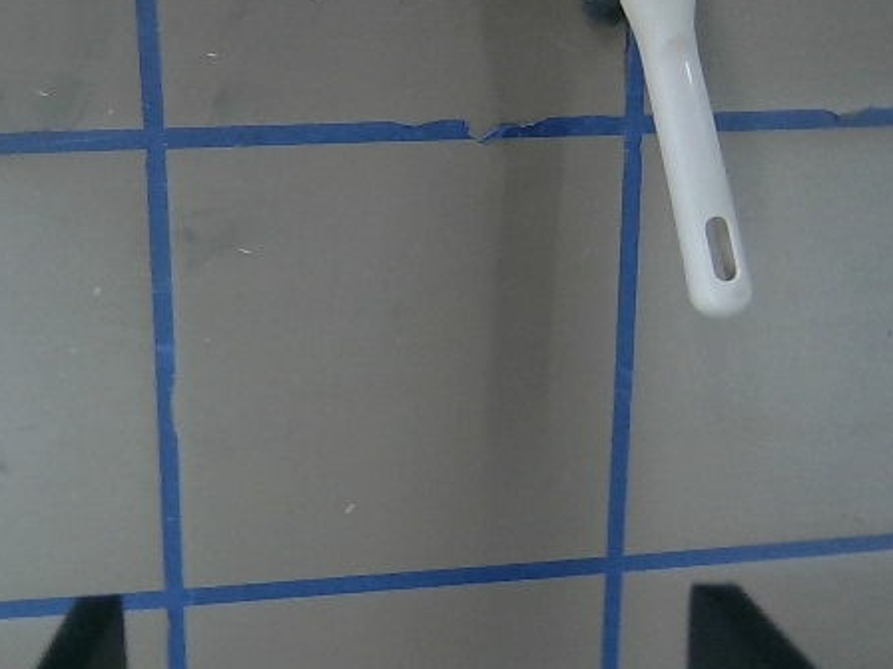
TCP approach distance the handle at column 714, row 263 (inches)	9.7
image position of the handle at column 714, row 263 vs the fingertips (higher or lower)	higher
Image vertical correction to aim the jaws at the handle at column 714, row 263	up
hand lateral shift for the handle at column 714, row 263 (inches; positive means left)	-6.0
